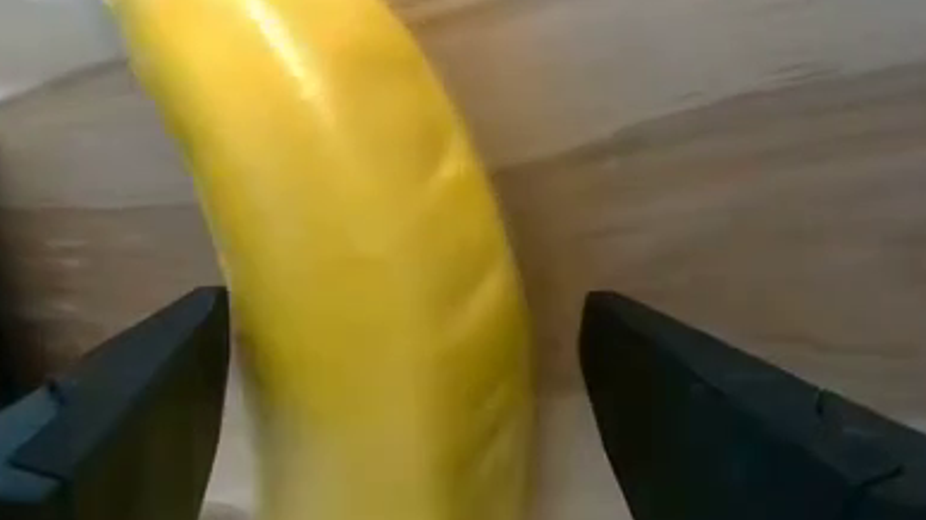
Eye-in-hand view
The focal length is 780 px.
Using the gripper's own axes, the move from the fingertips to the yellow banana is 1.8 cm to the left, 3.7 cm up and 0.7 cm back.
